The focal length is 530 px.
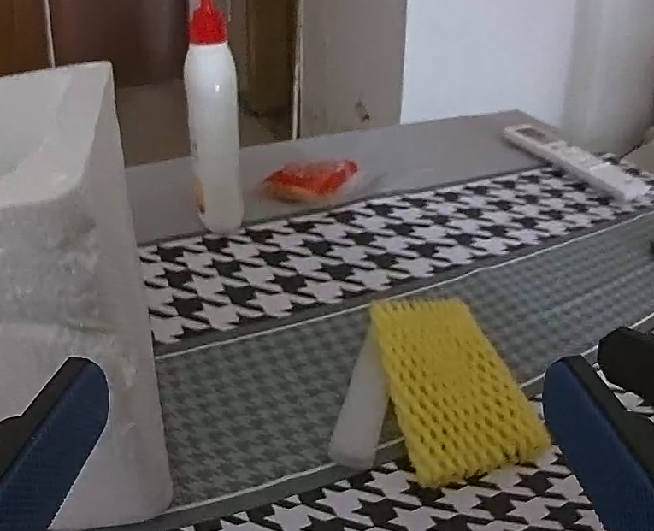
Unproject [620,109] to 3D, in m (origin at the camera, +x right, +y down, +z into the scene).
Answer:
(1.235, -0.620, 1.890)

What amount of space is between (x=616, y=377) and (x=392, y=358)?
14.3cm

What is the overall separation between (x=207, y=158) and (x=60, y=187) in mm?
264

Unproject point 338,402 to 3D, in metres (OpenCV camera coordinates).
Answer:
(0.006, 0.073, 0.276)

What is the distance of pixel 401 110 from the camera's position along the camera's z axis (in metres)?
1.492

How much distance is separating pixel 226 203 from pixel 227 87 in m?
0.091

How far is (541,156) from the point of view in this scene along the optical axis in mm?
547

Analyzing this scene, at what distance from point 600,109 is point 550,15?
1.712 feet

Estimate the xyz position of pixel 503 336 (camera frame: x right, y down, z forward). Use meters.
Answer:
(0.110, 0.046, 0.317)

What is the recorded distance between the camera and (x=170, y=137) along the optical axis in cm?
265.1

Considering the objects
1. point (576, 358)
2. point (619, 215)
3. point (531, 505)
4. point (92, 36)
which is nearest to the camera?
point (576, 358)

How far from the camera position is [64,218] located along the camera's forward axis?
0.408 feet

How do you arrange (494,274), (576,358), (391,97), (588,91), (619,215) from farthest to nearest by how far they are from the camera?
(588,91) > (391,97) > (619,215) > (494,274) > (576,358)

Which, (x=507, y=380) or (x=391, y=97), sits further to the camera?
(x=391, y=97)

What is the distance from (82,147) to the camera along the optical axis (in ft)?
0.476

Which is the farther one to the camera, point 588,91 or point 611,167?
point 588,91

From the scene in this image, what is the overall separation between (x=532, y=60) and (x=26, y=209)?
5.834 feet

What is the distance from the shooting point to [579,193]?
0.486 m

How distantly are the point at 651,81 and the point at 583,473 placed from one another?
241.3 centimetres

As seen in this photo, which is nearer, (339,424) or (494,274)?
(339,424)

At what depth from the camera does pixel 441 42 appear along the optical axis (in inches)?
55.68

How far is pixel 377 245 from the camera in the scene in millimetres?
405

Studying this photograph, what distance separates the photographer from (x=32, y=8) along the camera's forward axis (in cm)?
243.6
